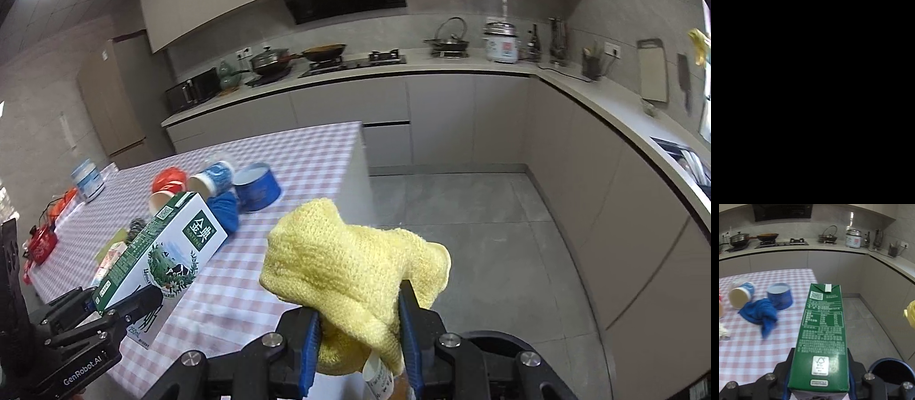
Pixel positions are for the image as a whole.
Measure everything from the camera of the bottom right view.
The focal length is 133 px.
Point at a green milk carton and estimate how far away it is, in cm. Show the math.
Position in the image: (821, 335)
Edges: (796, 341), (847, 346)
Apparent size = √((847 - 796)² + (346 - 341)²) = 51 px
Real size ≈ 3.5 cm
Depth = focal length · real size / apparent size = 133 · 3.5 / 51 = 9.1 cm
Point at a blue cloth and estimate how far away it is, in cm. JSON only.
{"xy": [761, 313], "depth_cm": 28.7}
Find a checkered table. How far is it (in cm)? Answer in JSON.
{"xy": [740, 354], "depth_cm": 23.7}
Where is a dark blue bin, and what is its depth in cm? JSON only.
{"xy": [893, 372], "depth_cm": 50.1}
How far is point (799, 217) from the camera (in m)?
1.594
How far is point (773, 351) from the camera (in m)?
0.254
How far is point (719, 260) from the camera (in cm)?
130.7
